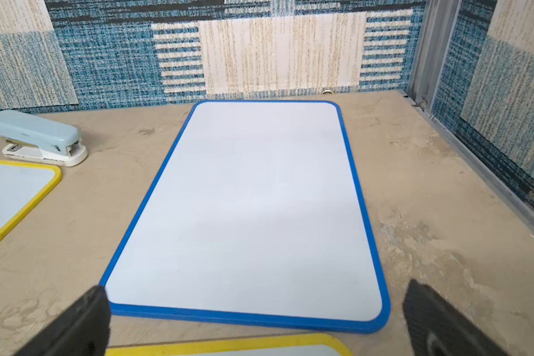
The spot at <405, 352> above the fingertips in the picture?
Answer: No
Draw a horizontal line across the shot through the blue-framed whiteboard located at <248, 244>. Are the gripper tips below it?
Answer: Yes
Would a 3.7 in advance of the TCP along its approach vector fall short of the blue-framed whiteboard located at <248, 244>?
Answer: Yes
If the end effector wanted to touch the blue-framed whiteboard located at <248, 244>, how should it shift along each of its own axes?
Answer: Left: 0.5 in, down: 4.1 in and forward: 5.1 in
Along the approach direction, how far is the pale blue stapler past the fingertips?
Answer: 9.3 in
